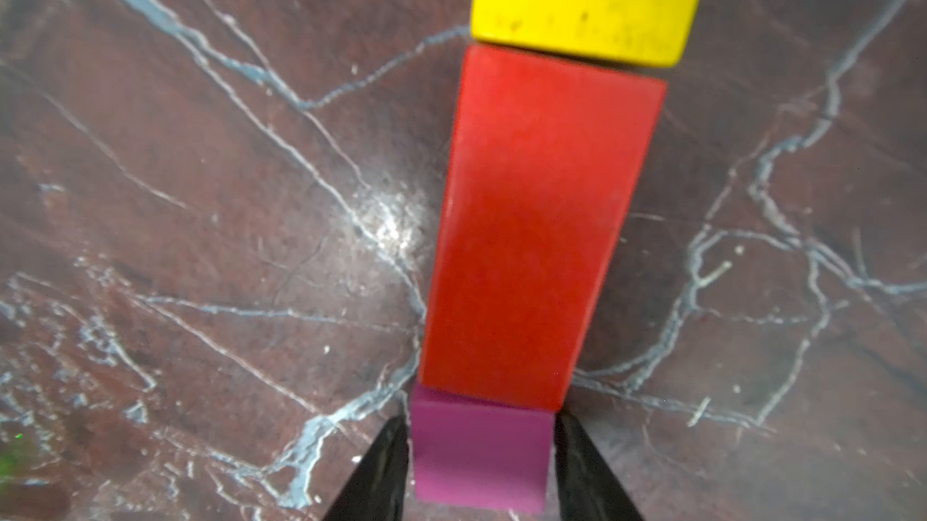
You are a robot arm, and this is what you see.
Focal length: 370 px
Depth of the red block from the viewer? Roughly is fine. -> 6cm
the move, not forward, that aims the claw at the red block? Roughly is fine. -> 1cm to the right and 6cm up
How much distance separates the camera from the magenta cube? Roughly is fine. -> 8cm
